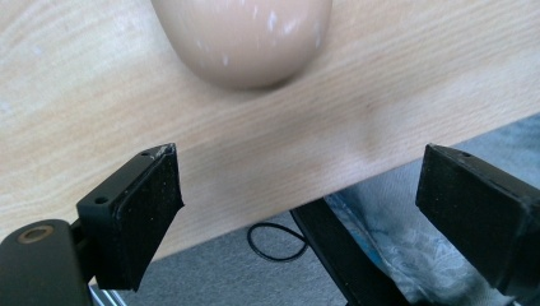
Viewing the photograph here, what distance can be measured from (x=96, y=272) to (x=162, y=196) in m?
0.024

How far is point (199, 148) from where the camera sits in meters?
0.115

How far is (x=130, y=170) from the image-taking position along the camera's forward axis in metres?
0.075

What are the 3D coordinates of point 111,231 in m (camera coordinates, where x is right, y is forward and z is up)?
(-0.036, 0.062, -0.018)

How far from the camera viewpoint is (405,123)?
112mm

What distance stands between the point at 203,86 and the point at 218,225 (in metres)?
0.061

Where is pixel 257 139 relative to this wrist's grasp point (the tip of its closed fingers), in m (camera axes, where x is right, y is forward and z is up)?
(-0.015, 0.003, 0.008)

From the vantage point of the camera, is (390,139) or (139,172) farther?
(390,139)

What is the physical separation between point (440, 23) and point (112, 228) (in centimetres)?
12.4

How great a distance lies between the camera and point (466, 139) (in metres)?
0.114

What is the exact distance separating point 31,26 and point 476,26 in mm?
165

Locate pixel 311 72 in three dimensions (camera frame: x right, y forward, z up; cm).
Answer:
(1.6, 10.7, 3.1)

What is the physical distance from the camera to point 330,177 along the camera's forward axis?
0.119 meters

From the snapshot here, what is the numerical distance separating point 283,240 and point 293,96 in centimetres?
72.9

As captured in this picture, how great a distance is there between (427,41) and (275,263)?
79.4 cm

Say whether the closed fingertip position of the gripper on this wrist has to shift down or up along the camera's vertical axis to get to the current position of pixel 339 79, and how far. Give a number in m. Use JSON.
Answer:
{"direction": "up", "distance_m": 0.031}

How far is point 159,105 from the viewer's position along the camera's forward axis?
110 millimetres

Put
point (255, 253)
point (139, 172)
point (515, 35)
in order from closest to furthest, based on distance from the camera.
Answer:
point (139, 172) → point (515, 35) → point (255, 253)

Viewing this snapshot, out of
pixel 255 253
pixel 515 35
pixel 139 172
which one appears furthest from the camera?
pixel 255 253

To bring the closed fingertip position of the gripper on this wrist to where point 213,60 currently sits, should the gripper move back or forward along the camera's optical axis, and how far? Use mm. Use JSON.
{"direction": "back", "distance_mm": 27}

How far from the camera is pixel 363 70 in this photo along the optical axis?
106 millimetres

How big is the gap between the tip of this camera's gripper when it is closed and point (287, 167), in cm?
0.8

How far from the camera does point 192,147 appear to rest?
11.5cm

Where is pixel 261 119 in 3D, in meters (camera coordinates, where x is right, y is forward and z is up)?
(-0.003, 0.112, 0.014)

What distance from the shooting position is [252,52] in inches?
3.27

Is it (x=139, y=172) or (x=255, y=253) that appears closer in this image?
(x=139, y=172)
